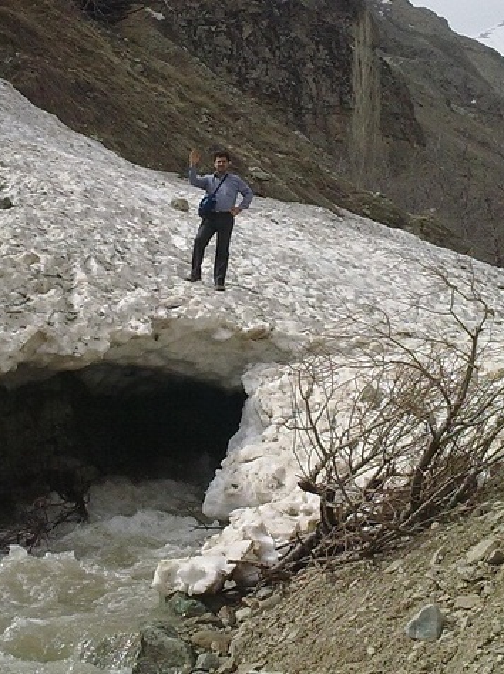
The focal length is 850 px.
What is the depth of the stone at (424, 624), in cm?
378.8
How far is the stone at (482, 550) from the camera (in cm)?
410.5
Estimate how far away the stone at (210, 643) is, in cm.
461.3
